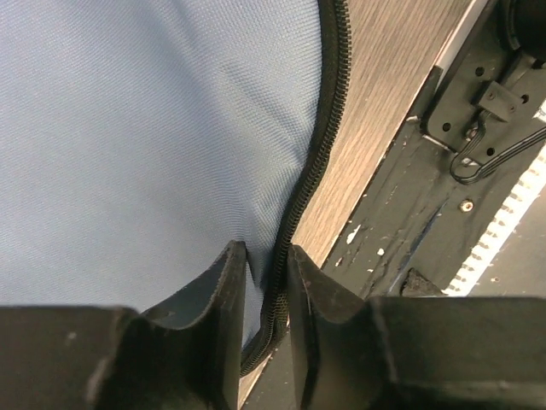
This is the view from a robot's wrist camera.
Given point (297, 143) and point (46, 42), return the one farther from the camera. point (46, 42)
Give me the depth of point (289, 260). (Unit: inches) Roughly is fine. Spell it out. five inches
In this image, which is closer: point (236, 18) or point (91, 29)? point (236, 18)
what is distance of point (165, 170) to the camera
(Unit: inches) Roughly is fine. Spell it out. eight inches
